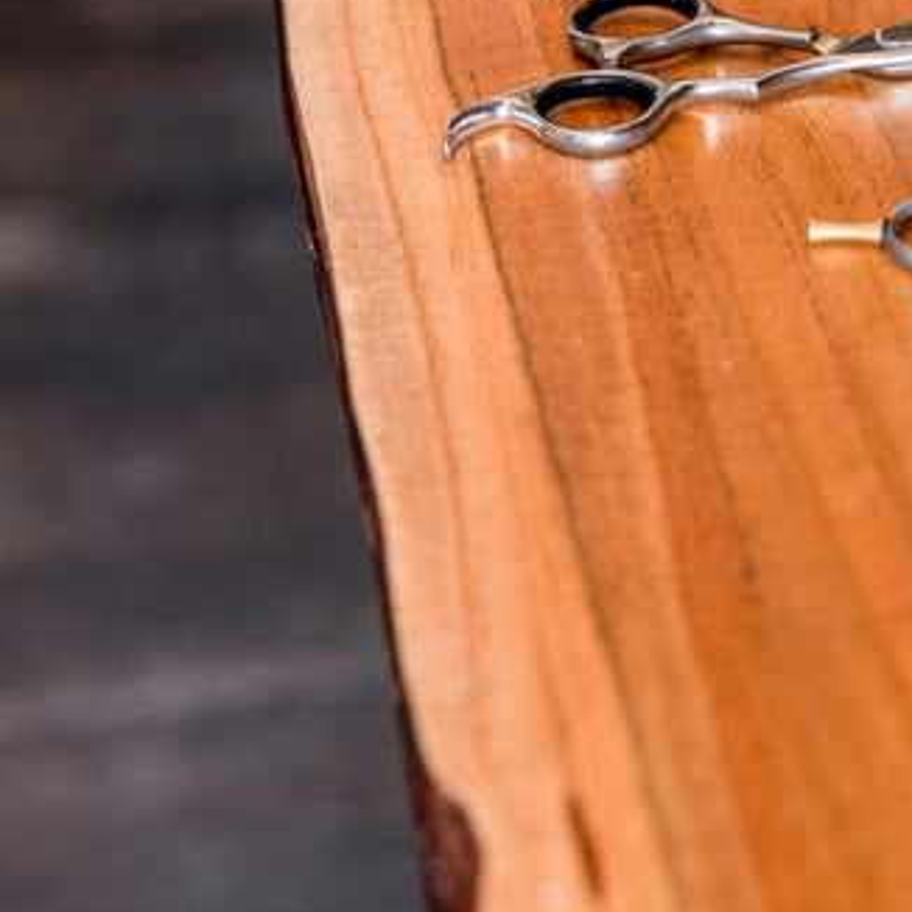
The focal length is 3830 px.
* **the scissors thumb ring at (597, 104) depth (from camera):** 71 centimetres
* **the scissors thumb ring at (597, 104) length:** 4 centimetres
